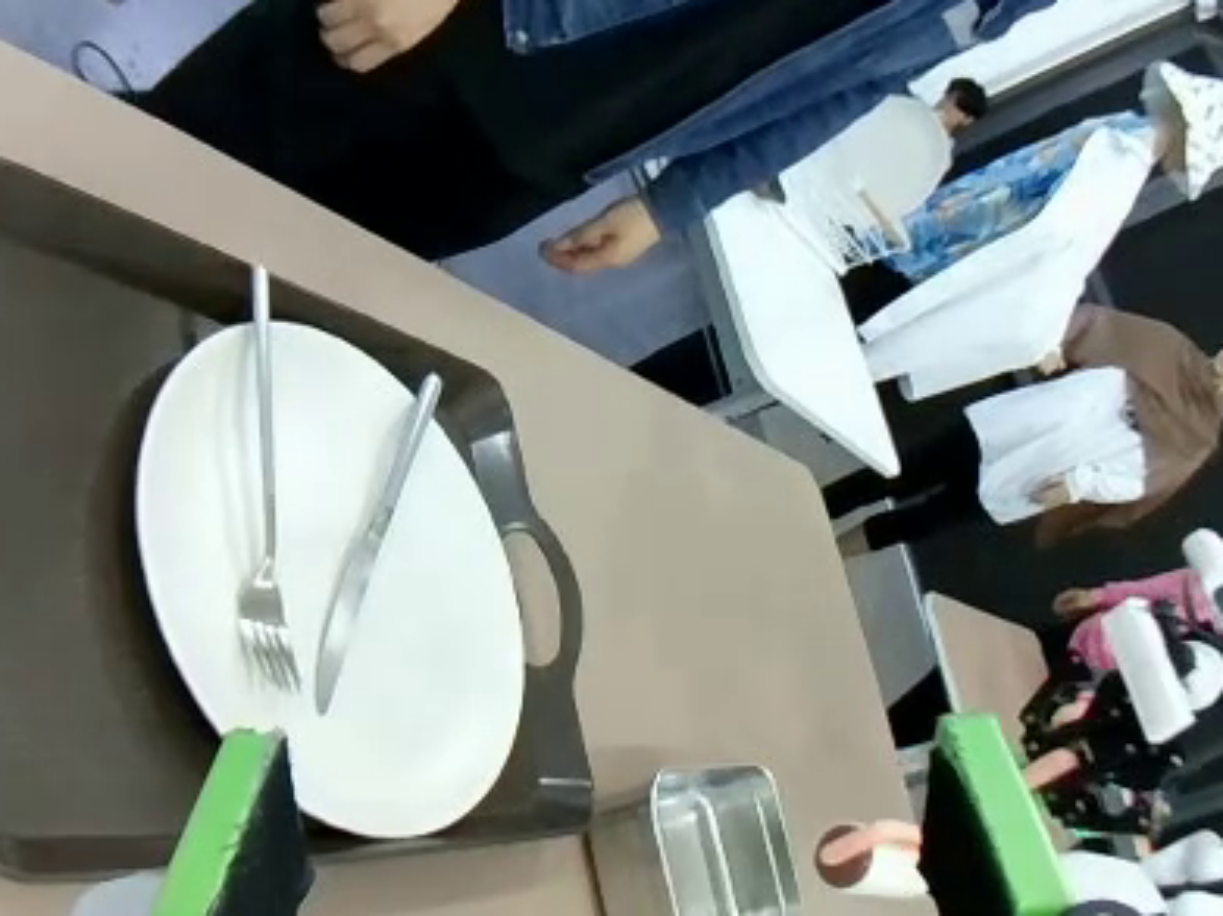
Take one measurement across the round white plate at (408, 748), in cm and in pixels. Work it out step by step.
True size ≈ 24.9 cm
Edge pixels: (210, 341), (449, 819)
Size in pixels = sqrt((449 - 210)^2 + (819 - 341)^2) = 534 px
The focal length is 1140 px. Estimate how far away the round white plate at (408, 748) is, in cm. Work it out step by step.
Depth = focal length * true size / size in pixels = 1140 * 24.9 / 534 = 53.2 cm
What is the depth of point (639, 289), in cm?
328.9
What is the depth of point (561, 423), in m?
0.818
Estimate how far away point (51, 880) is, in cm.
33.6
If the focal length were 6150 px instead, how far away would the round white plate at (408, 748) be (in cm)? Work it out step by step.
Depth = focal length * true size / size in pixels = 6150 * 24.9 / 534 = 286.8 cm
